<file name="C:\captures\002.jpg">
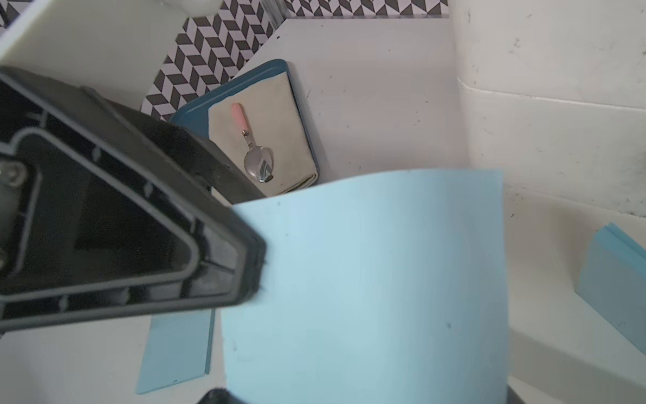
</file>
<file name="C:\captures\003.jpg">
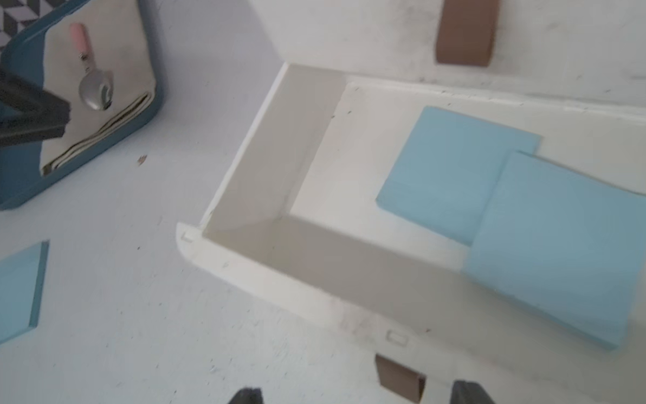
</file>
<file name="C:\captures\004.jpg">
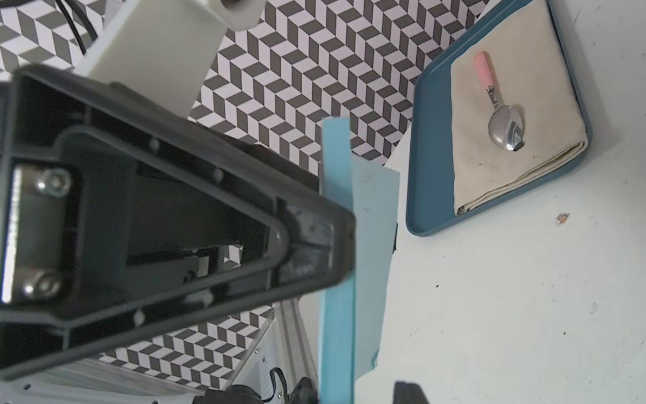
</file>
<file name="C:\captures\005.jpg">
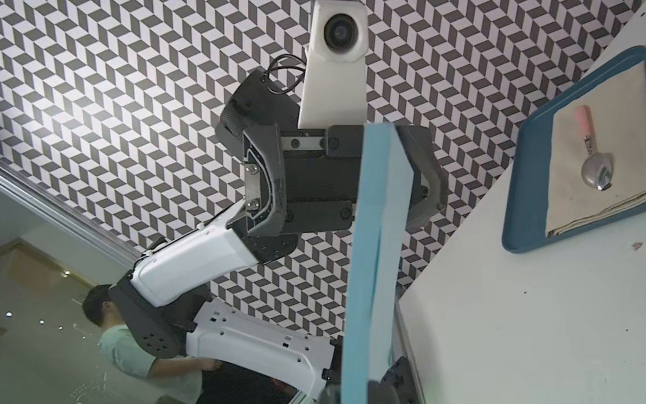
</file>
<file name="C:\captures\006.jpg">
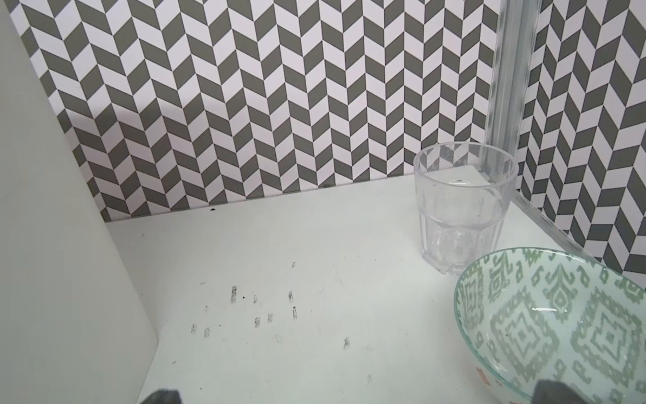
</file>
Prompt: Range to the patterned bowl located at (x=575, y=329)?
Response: approximately 235 mm

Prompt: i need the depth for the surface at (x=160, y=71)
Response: approximately 420 mm

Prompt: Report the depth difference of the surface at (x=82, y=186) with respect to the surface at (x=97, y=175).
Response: approximately -257 mm

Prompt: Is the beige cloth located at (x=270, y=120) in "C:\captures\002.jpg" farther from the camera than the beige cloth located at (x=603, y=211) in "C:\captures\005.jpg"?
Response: yep

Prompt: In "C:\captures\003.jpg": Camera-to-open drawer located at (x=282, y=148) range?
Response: approximately 240 mm

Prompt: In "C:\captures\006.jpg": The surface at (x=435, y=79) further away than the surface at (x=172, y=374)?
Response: yep

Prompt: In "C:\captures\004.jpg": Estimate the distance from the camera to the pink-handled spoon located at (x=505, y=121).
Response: approximately 375 mm

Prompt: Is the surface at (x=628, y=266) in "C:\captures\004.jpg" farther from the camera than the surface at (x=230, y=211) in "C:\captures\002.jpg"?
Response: yep

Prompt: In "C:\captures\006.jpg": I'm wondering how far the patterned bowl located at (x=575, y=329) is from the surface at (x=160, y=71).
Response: approximately 455 mm

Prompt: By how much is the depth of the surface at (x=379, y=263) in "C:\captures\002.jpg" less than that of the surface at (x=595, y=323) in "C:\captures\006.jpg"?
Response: 156 mm

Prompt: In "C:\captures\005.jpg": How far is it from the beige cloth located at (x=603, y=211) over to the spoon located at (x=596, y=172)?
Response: approximately 63 mm

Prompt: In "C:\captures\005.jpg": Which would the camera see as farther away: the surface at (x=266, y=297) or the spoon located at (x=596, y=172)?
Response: the surface at (x=266, y=297)

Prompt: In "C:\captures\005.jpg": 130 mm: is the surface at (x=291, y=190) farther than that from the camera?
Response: yep

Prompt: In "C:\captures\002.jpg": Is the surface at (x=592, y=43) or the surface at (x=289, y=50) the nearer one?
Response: the surface at (x=592, y=43)

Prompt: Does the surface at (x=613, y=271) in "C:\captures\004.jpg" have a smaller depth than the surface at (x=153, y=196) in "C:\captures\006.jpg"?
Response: yep

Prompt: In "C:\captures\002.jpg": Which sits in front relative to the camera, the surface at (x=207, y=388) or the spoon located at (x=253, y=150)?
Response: the surface at (x=207, y=388)

